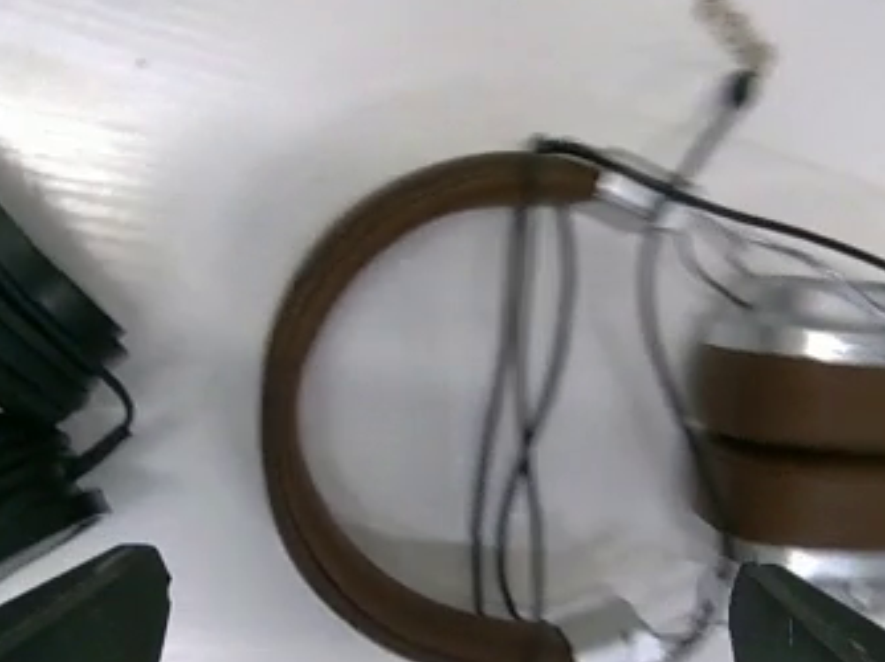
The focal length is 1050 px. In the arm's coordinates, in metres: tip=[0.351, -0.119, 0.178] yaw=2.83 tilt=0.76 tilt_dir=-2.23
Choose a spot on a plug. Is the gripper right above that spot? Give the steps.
Plug: at (729, 27)
Going straight down, the gripper lands at: (305, 433)
Gap right in the picture ~ 0.135 m
Gap up in the picture ~ 0.117 m
Picture right, in the arm's axes = (cos(yaw), sin(yaw)) = (cos(2.83), sin(2.83)) = (-0.952, 0.307)
Picture up, in the arm's axes = (-sin(yaw), cos(yaw)) = (-0.307, -0.952)
Move = gap right * picture right + gap up * picture up = 0.135 * (-0.952, 0.307) + 0.117 * (-0.307, -0.952) = (-0.164, -0.070) m
New position = tip + move = (0.351, -0.119) + (-0.164, -0.070) = (0.187, -0.189) m
Distance to move = sqrt((-0.164)**2 + (-0.070)**2) = 0.178 m
Lined up (within 0.02 m)? 0.178 >= 0.02, so no
